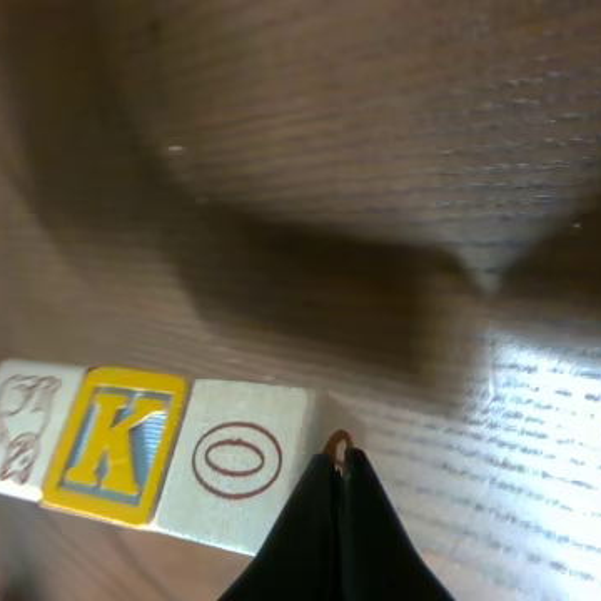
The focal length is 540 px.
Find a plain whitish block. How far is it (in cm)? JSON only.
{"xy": [0, 464], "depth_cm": 11.8}
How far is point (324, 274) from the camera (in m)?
0.14
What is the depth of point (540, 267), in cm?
11.0
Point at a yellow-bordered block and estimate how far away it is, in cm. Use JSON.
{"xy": [116, 444], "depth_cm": 10.9}
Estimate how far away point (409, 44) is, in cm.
11.4
